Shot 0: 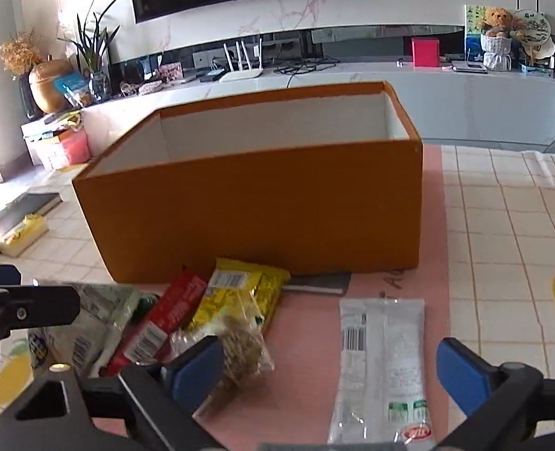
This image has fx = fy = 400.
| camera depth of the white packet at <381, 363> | 235 millimeters. |
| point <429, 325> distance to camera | 266 millimeters. |
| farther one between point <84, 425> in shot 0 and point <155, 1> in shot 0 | Point <155, 1> in shot 0. |
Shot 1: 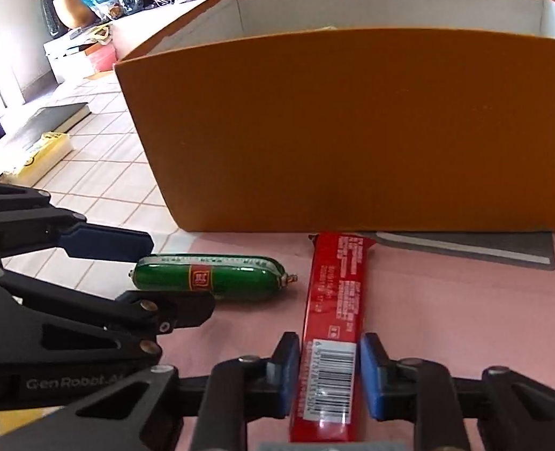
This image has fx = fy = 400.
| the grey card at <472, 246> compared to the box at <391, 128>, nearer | The box. |
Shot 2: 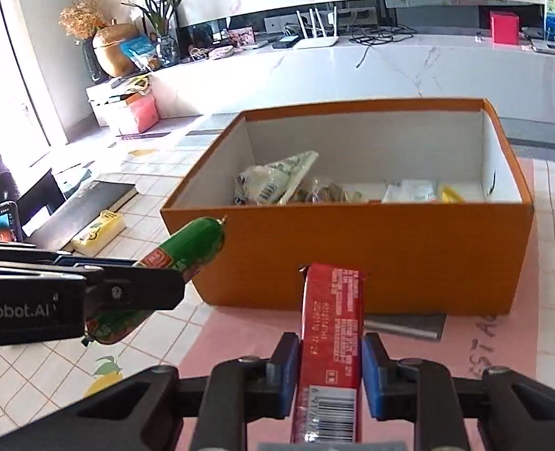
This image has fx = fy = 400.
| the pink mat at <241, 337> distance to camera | 347 millimeters. |
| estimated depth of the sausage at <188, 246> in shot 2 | 186 millimeters. |
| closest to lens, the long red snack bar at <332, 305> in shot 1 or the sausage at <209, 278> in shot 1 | The long red snack bar. |
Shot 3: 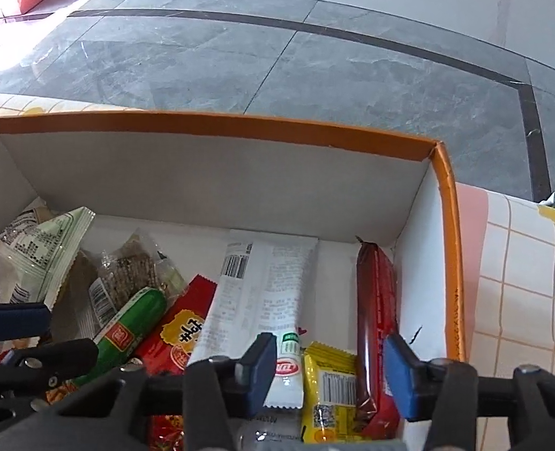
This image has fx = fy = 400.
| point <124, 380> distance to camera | 82 millimeters. |
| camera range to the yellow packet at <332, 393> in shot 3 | 183 millimeters. |
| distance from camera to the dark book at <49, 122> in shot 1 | 438 millimeters. |
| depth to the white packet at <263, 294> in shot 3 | 230 millimeters. |
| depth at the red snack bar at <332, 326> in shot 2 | 138 millimeters. |
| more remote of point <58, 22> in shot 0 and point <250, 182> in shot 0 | Point <58, 22> in shot 0. |
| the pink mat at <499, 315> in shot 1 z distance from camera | 165 millimeters. |
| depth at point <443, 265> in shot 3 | 161 millimeters. |
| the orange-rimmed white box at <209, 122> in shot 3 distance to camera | 191 millimeters. |
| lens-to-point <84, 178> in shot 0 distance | 312 millimeters. |
